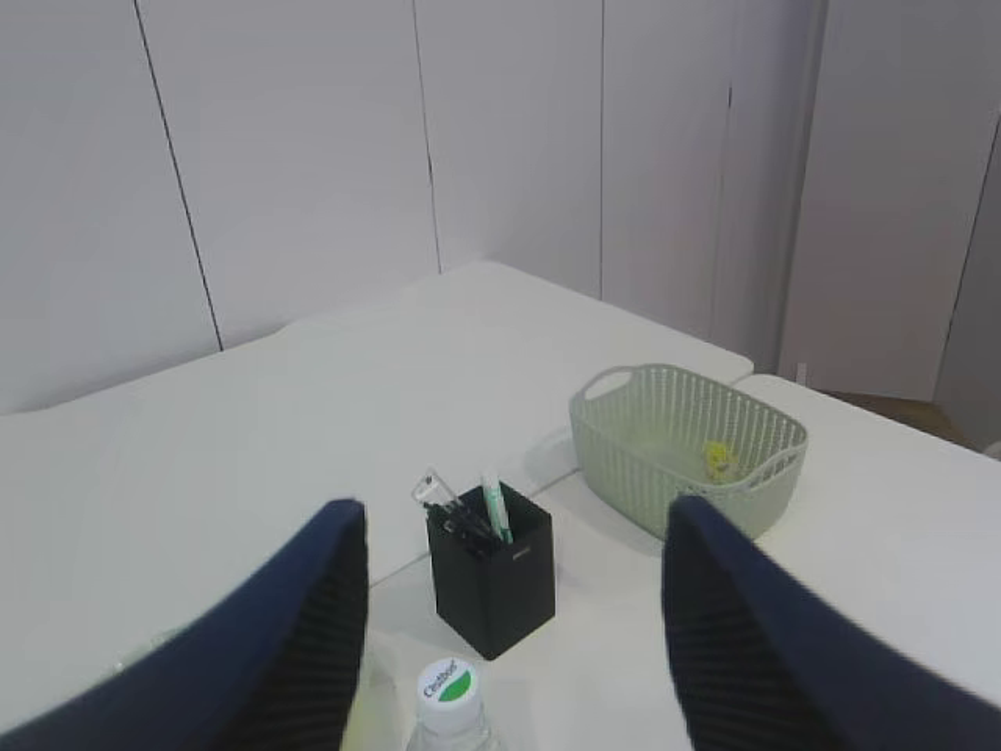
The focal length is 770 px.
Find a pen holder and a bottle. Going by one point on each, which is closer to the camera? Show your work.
Pen holder: at (495, 598), depth ≈ 58.3 cm
Bottle: at (454, 723), depth ≈ 37.3 cm
Depths: 37.3 < 58.3
Answer: bottle
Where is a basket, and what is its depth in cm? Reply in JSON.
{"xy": [648, 426], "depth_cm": 85.1}
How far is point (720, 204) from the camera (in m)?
1.773
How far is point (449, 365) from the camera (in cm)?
105.9
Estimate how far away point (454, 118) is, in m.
1.266
